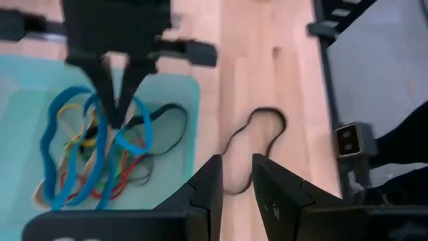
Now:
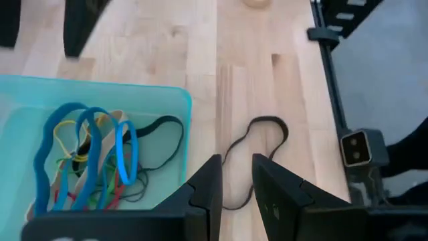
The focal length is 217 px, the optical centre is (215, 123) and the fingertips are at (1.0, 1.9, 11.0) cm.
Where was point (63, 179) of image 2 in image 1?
[71, 161]
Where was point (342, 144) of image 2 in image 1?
[336, 136]
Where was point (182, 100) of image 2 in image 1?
[189, 88]
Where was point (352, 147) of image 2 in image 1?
[344, 139]
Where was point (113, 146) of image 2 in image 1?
[119, 131]
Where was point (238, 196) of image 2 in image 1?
[239, 182]
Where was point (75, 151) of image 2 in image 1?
[82, 135]
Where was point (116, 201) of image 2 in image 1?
[123, 185]
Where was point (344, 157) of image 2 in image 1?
[337, 148]
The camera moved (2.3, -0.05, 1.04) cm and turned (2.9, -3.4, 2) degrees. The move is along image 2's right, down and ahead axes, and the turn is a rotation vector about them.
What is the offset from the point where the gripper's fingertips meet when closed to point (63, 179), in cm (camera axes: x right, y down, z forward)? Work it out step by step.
Match in image 1: (71, 161)
Lens distortion: small
Corrected for the turn = (71, 161) rotated by (-2.9, 3.4, -2) degrees = (89, 176)
Shift in x = 89 - 63 = 26 px
Pixels from centre = 89 - 215 = -126 px
Depth = (focal length * move right - pixels from centre * move ahead) / shift = (217 * 2.3 - (-126) * 1.04) / 26 = (499.1 - (-131.04)) / 26 = 630.14 / 26 = 24.2 cm
Right of the camera ≈ -17.2 cm
Down from the camera ≈ 6.3 cm
Offset = (right, down, depth) - fingertips = (-17.2, 6.3, 24.2) - (1.0, 1.9, 11.0) = (-18.2, 4.4, 13.2) cm
Is that point where the fingertips would close? no
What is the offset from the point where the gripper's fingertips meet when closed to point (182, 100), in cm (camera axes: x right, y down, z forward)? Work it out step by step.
Match in image 1: (189, 88)
Lens distortion: small
Corrected for the turn = (189, 88) rotated by (-2.9, 3.4, -2) degrees = (201, 100)
Shift in x = 201 - 182 = 19 px
Pixels from centre = 201 - 215 = -14 px
Depth = (focal length * move right - pixels from centre * move ahead) / shift = (217 * 2.3 - (-14) * 1.04) / 19 = (499.1 - (-14.56)) / 19 = 513.66 / 19 = 27.0 cm
Right of the camera = (x - centre x) * depth / focal length = (182 - 215) * 27.0 / 217 = -4.1 cm
Down from the camera = (y - centre y) * depth / focal length = (100 - 123) * 27.0 / 217 = -2.9 cm
Offset = (right, down, depth) - fingertips = (-4.1, -2.9, 27.0) - (1.0, 1.9, 11.0) = (-5.1, -4.8, 16.0) cm
Is that point where the fingertips would close? no
